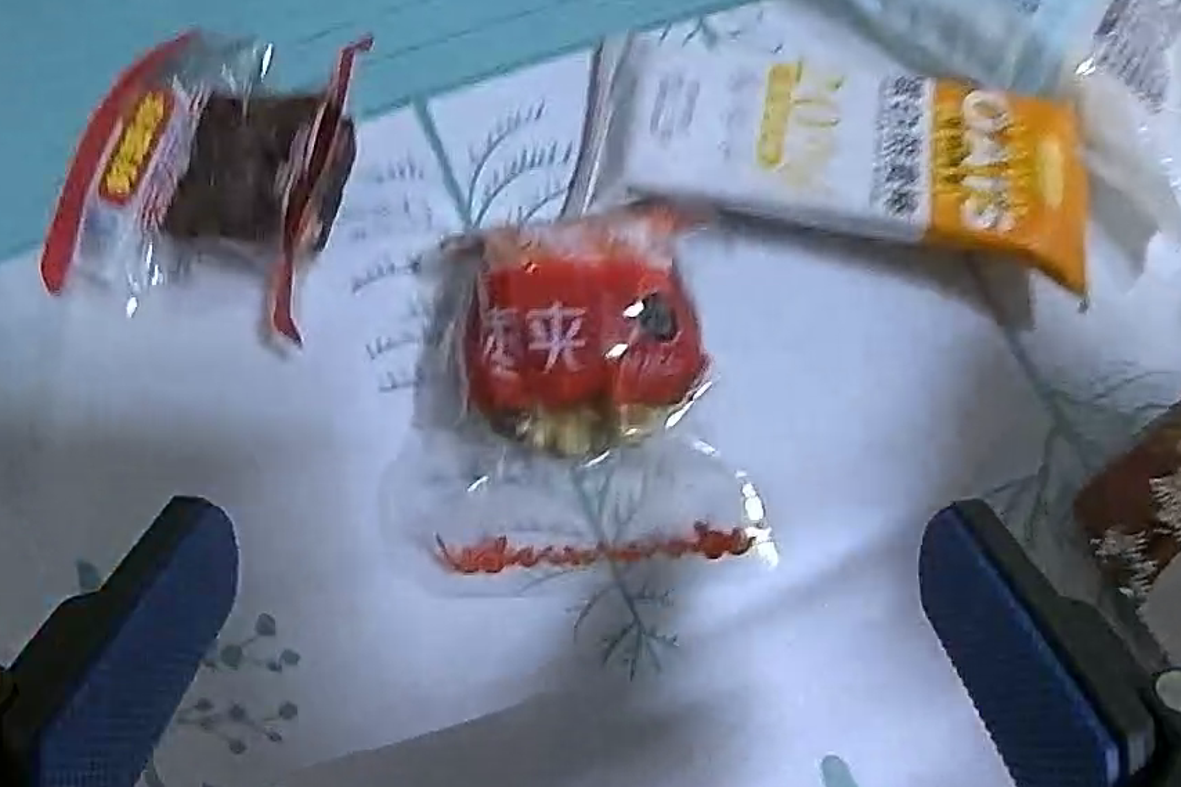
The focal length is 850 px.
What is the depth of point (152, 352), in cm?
18.8
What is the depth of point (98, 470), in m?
0.17
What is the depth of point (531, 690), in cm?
15.6
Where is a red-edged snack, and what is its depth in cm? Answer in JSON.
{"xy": [577, 340], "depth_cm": 15.7}
